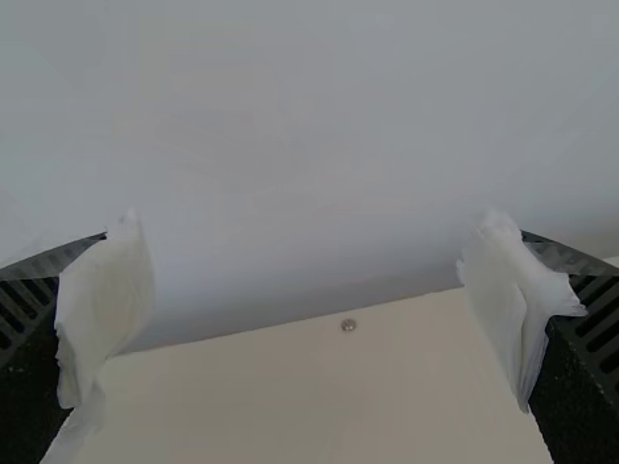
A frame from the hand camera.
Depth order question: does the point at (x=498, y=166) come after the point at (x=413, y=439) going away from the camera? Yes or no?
Yes.

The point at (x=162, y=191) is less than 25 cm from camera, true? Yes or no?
No.

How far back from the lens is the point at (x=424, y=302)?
About 48.3 cm.

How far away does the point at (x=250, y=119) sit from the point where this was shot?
About 42.8 cm.

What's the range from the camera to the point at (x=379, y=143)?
About 43.8 cm.

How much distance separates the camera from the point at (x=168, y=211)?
About 48.9 cm.

